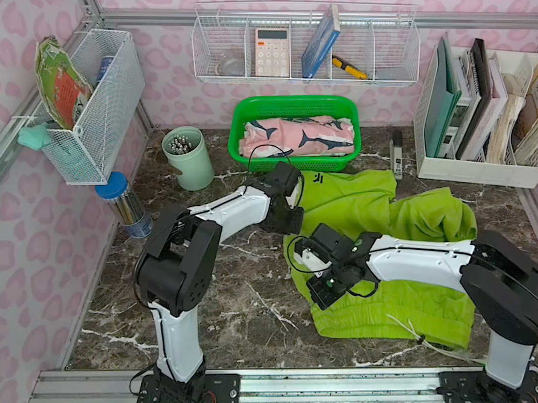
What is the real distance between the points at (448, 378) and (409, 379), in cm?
7.8
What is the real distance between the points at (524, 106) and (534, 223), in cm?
32.0
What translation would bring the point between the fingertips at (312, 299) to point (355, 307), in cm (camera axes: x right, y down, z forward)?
9.8, 1.0, -1.7
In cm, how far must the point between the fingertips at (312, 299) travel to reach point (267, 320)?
11.2
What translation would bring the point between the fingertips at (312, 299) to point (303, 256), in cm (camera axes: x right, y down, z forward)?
-1.9, -11.0, -3.9
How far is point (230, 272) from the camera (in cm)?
91.7
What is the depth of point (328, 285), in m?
0.762
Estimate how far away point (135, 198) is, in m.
0.900
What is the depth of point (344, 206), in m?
1.008
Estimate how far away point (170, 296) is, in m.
0.504
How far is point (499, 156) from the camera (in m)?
1.006
